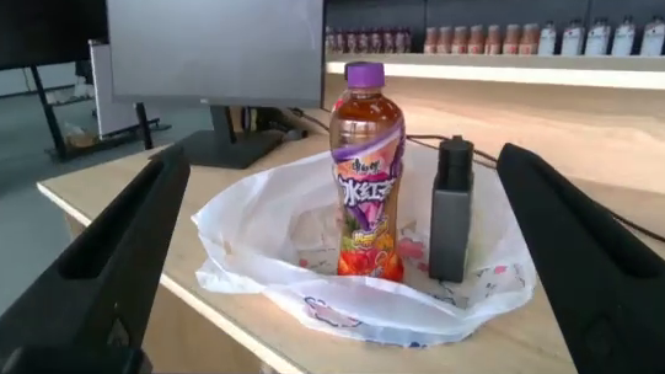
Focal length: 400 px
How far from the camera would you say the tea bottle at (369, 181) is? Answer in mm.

Looks like 334 mm.

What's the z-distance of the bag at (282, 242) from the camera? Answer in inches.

Its depth is about 19.1 in.

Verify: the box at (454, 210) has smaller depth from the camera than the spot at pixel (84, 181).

Yes

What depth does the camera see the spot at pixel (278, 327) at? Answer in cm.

The depth is 37.2 cm.

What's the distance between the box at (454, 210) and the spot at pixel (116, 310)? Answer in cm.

Roughly 35.1 cm.

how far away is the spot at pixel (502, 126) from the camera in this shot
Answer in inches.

Its depth is about 26.1 in.

